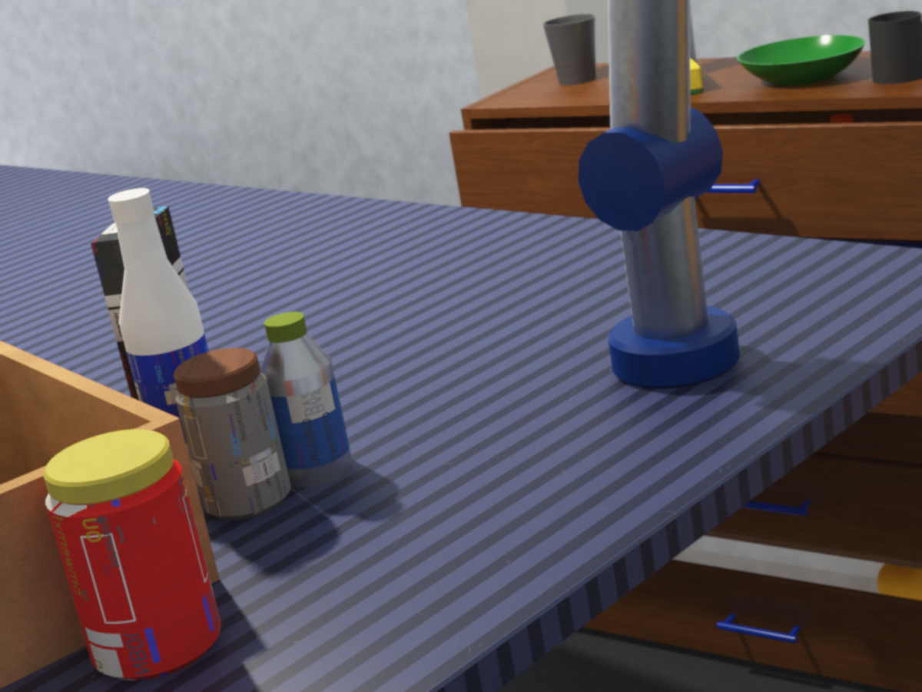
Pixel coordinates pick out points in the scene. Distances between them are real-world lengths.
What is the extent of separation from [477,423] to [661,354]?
0.507 ft

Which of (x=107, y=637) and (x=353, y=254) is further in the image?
(x=353, y=254)

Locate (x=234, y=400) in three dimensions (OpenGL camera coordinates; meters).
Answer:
(-0.160, -0.038, -1.077)

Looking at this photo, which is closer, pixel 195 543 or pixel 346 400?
pixel 195 543

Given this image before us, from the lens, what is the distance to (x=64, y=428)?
1129 millimetres

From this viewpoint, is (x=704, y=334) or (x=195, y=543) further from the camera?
(x=704, y=334)

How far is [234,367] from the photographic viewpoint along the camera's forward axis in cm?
108.2

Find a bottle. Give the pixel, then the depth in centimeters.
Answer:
(305, 403), 112.3 centimeters

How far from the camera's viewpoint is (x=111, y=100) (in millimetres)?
5701

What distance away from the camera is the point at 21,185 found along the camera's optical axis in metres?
2.398

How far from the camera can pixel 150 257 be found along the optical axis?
112.5 centimetres

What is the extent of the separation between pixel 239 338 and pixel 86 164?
464.1cm

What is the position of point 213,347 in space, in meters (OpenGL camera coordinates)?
(-0.243, -0.001, -1.492)

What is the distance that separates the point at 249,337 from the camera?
4.921 ft

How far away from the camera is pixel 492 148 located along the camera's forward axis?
2203mm

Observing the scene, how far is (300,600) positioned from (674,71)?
0.477 metres

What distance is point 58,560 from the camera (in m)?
0.952

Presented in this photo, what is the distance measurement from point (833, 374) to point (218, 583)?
0.496m
